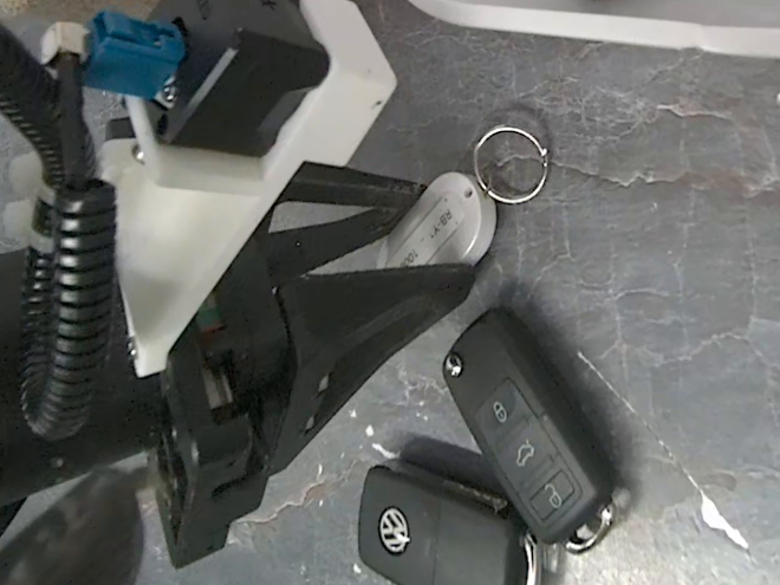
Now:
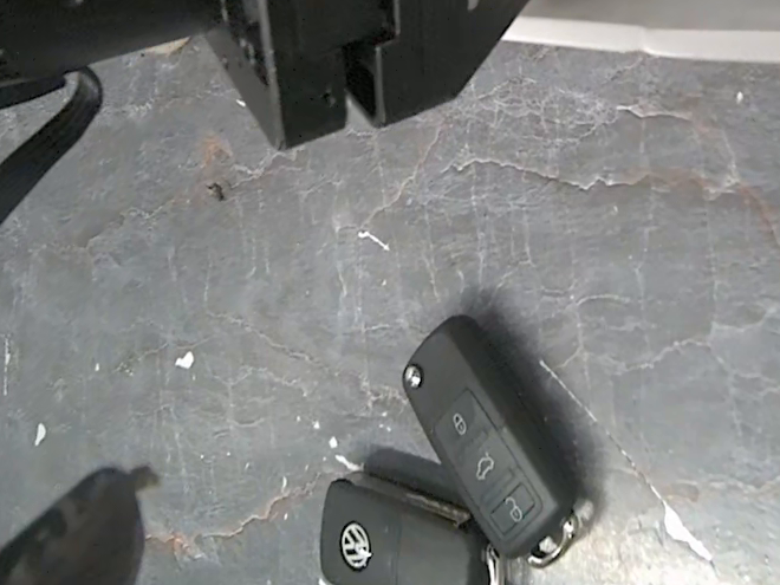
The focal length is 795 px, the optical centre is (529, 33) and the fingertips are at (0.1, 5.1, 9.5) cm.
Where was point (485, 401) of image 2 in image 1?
[525, 390]
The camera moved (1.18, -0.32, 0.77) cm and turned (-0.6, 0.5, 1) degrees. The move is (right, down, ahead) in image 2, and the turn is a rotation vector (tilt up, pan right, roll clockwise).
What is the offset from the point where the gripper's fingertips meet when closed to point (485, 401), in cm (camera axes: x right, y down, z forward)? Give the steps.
Match in image 1: (525, 390)
Lens distortion: small
Corrected for the turn = (525, 390) rotated by (0.6, -0.5, -1) degrees = (524, 380)
Disparity in x = 524 - 485 = 39 px
Pixels from centre = 524 - 529 = -5 px
Depth = (focal length * move right - pixels from centre * move ahead) / disparity = (795 * 1.18 - (-5) * 0.77) / 39 = (938.1 - (-3.85)) / 39 = 941.95 / 39 = 24.2 cm
Right of the camera ~ -1.3 cm
Down from the camera ~ 10.4 cm
Offset = (right, down, depth) - fingertips = (-1.3, 10.4, 24.2) - (0.1, 5.1, 9.5) = (-1.4, 5.3, 14.7) cm
Between the fingers? no
